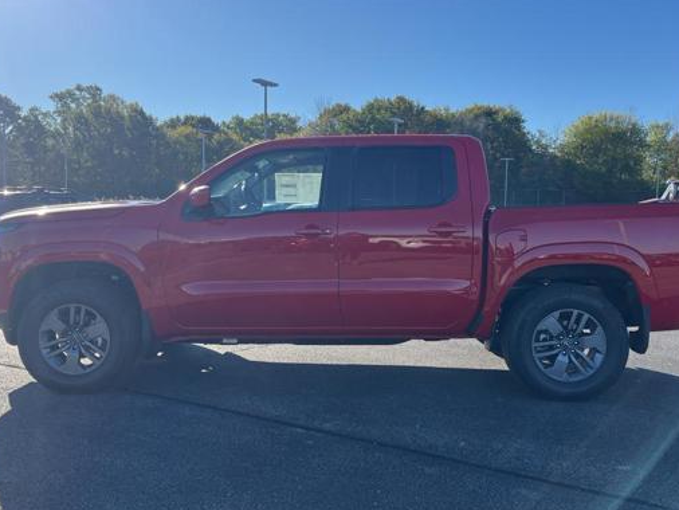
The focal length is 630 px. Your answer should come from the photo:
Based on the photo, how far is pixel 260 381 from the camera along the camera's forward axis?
18.2 feet

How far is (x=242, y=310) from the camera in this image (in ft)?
16.3

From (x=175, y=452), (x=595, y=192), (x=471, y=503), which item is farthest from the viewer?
(x=595, y=192)

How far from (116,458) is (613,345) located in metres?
3.70

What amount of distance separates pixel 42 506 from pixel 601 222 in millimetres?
4201

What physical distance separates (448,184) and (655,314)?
191 centimetres

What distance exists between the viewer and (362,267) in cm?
488

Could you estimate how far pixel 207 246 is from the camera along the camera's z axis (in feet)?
16.1

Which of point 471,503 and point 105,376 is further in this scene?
point 105,376

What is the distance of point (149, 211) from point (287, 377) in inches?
75.2

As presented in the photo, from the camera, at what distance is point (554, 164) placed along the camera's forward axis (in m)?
49.7

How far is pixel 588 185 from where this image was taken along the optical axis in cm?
4765

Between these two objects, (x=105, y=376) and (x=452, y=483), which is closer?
(x=452, y=483)

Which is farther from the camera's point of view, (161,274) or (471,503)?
(161,274)

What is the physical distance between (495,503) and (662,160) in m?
54.3

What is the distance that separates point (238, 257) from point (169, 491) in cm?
191

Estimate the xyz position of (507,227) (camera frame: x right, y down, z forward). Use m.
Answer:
(1.29, -0.21, 4.88)

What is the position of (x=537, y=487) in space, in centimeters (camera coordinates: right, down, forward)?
(110, 130, 358)

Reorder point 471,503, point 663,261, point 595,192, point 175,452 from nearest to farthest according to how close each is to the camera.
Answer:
point 471,503 < point 175,452 < point 663,261 < point 595,192

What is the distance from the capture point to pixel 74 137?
49309mm

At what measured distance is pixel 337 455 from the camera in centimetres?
397

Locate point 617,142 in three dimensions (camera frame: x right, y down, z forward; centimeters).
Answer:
(2137, -862, 4883)

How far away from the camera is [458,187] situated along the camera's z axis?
497cm
